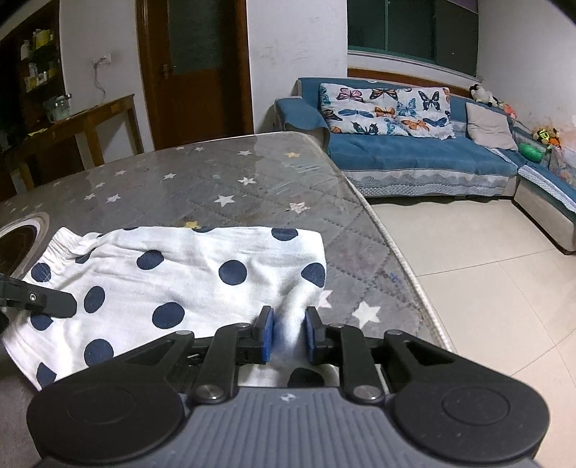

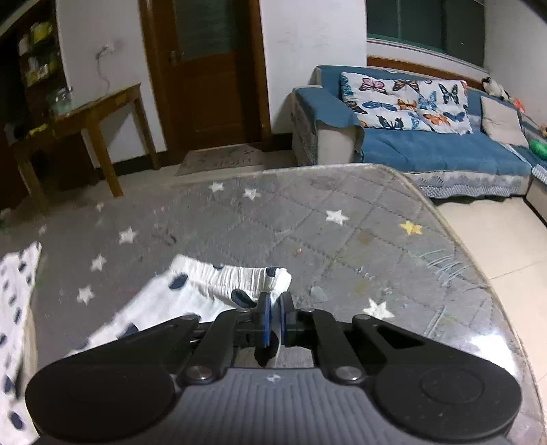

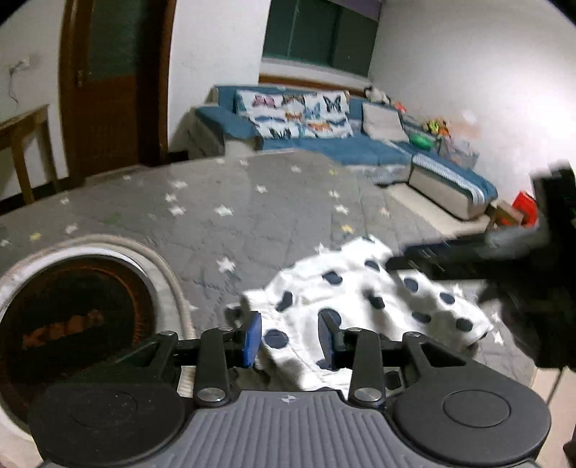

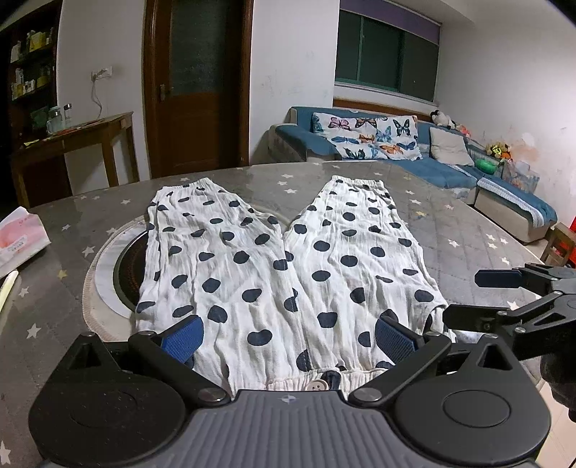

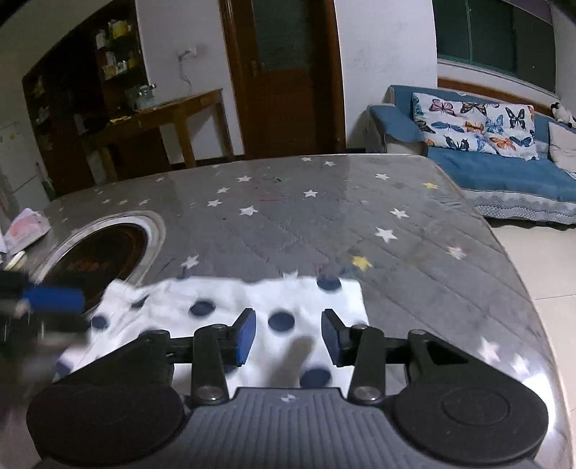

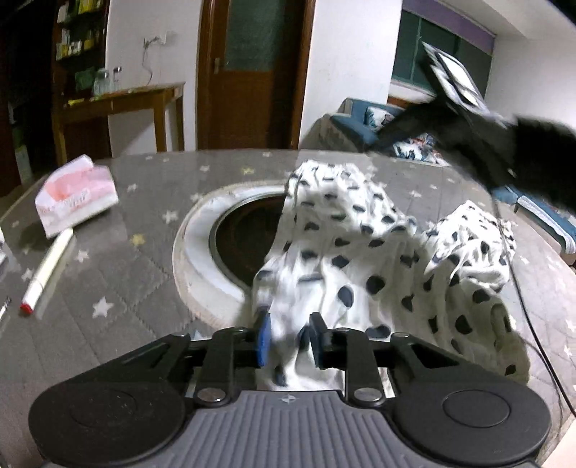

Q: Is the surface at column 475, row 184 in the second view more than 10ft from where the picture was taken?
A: no
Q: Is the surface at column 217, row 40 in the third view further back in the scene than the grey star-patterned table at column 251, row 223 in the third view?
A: yes
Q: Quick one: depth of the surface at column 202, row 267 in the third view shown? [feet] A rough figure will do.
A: Close to 1ft.
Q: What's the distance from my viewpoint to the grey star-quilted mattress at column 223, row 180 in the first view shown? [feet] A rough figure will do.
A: Its depth is about 1ft.
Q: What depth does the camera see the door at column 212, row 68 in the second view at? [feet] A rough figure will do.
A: I'd say 5ft.
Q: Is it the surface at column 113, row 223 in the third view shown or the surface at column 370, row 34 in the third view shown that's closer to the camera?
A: That would be the surface at column 113, row 223 in the third view shown.
